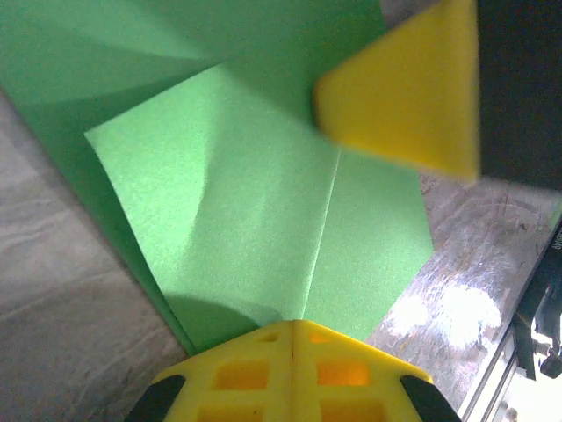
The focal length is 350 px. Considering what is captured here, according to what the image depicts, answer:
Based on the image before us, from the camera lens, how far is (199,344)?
7.6 centimetres

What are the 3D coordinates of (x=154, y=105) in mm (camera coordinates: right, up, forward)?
(-25, 20, 64)

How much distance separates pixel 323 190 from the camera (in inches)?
3.77

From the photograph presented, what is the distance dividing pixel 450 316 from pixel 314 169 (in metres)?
0.12

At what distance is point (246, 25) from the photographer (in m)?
0.08

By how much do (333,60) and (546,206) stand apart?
0.778 ft

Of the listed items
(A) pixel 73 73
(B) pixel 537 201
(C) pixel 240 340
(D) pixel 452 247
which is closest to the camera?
(A) pixel 73 73

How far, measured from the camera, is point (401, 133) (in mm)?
72

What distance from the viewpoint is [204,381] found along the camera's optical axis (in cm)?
6.2

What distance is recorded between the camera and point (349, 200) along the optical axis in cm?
10.4

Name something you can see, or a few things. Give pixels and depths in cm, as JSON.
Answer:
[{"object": "paper", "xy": [255, 211], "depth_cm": 8.1}]

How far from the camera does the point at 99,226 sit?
6.2cm

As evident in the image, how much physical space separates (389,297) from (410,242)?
2.3cm

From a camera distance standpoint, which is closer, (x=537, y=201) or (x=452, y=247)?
(x=452, y=247)

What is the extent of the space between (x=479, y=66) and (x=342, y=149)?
0.143 feet

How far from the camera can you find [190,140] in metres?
0.07

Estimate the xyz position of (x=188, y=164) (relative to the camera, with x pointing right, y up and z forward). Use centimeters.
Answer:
(-2.0, 0.9, 7.0)

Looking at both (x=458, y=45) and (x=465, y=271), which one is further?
(x=465, y=271)
